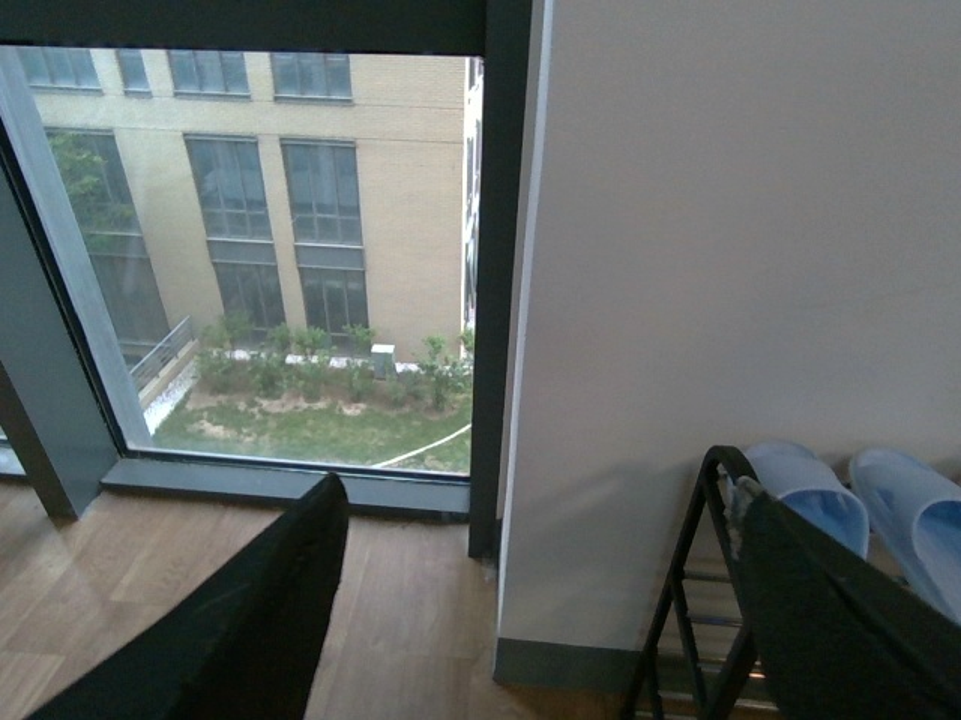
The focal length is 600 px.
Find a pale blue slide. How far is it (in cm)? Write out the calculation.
Pixel: (792, 473)
Edges: (755, 446), (868, 530)
Size in the image = √((868 − 755)² + (530 − 446)²) = 141 px
Actual size ≈ 12.4 cm
Depth = focal length × actual size ÷ size in the image = 600 × 12.4 ÷ 141 = 52.8 cm
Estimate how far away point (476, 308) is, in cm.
79.9
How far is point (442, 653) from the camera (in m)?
0.983
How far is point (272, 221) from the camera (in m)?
0.941
